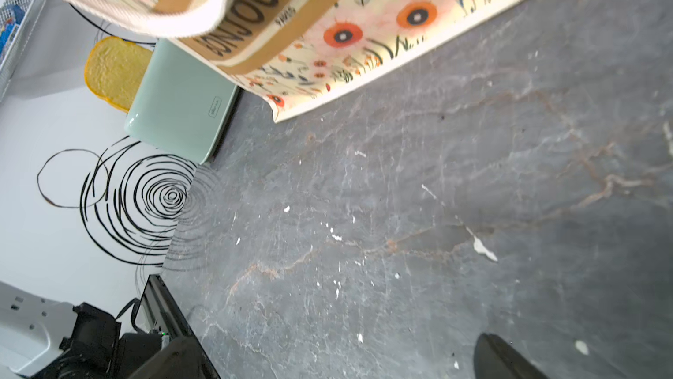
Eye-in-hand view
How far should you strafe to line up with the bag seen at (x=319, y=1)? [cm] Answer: left 1.4
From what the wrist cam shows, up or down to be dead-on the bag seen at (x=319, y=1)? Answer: up
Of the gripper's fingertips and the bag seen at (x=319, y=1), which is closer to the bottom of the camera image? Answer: the gripper's fingertips
